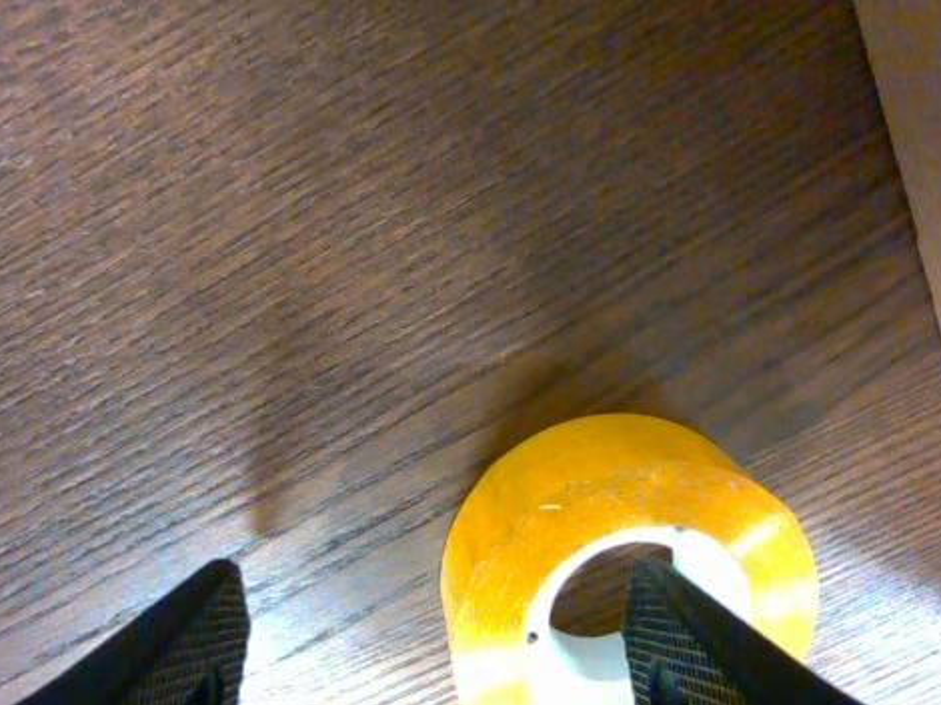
The alignment correction needed for the tape roll at 613,481 in the end effector's frame is 2.4 cm right and 1.9 cm up.
